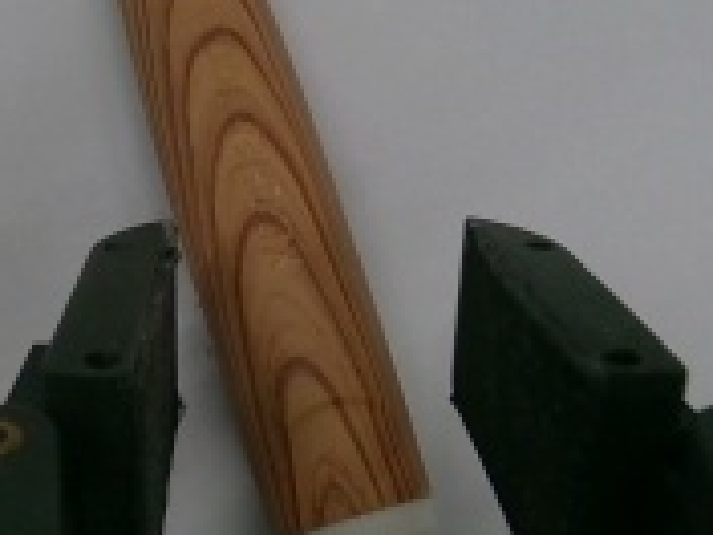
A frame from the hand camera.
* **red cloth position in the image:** Not in the image
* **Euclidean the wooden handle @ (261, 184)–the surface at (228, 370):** 2.6 centimetres
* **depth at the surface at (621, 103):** 15.3 centimetres
